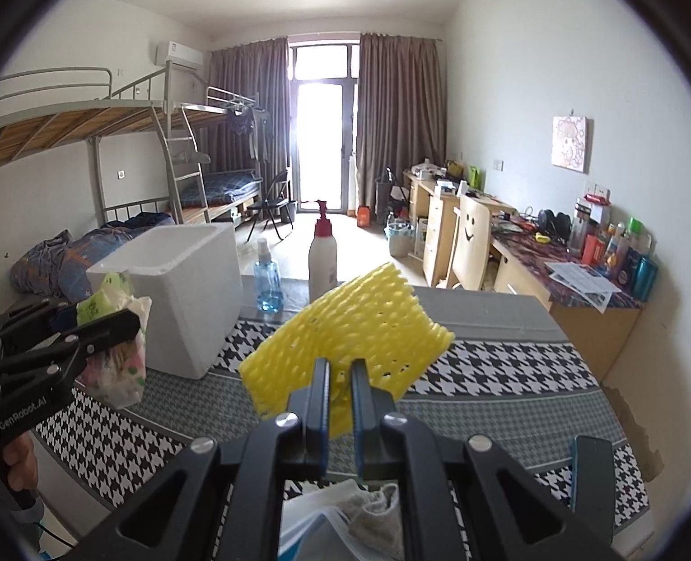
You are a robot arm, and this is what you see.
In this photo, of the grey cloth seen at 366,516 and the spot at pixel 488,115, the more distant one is the spot at pixel 488,115.
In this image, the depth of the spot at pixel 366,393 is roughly 3 inches.
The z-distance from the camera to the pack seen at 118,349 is 5 inches.
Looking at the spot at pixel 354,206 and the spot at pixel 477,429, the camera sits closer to the spot at pixel 477,429.
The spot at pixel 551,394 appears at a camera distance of 11 inches.
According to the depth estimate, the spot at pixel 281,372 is 5 inches from the camera.
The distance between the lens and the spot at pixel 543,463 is 8 inches.
